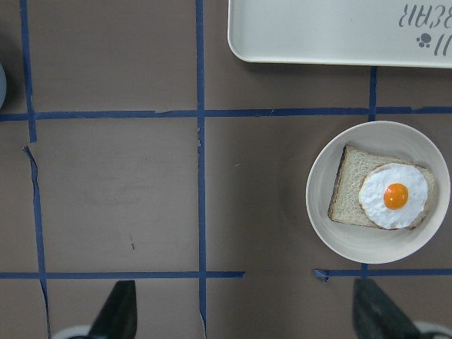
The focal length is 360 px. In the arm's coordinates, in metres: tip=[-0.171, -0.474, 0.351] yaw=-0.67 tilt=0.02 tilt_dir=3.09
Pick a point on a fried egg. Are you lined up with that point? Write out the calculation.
Fried egg: pixel (393, 194)
Going straight down, the gripper lands at: (225, 172)
Gap right in the picture ~ 0.228 m
Gap up in the picture ~ -0.026 m
Picture right, in the arm's axes = (cos(yaw), sin(yaw)) = (cos(-0.67), sin(-0.67)) = (0.784, -0.621)
Picture up, in the arm's axes = (-sin(yaw), cos(yaw)) = (0.621, 0.784)
Move = gap right * picture right + gap up * picture up = 0.228 * (0.784, -0.621) + (-0.026) * (0.621, 0.784) = (0.163, -0.162) m
New position = tip + move = (-0.171, -0.474) + (0.163, -0.162) = (-0.008, -0.636) m
Distance to move = sqrt(0.163**2 + (-0.162)**2) = 0.230 m
Lined up (within 0.02 m)? 0.230 >= 0.02, so no
